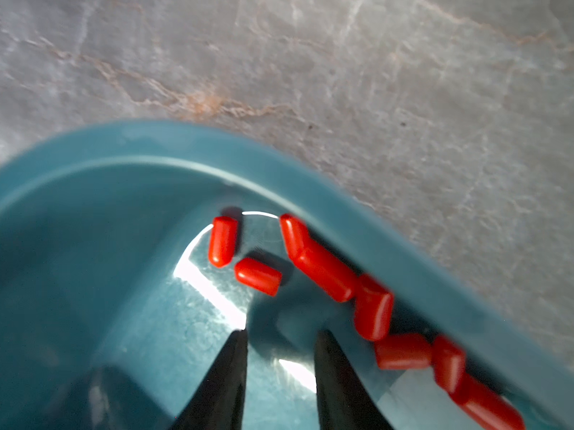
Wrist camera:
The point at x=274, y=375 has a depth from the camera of 0.103 meters.
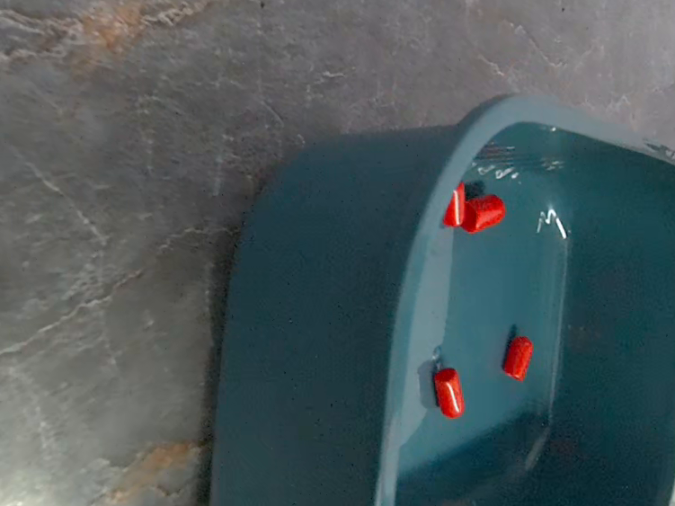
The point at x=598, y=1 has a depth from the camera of 0.334 meters.
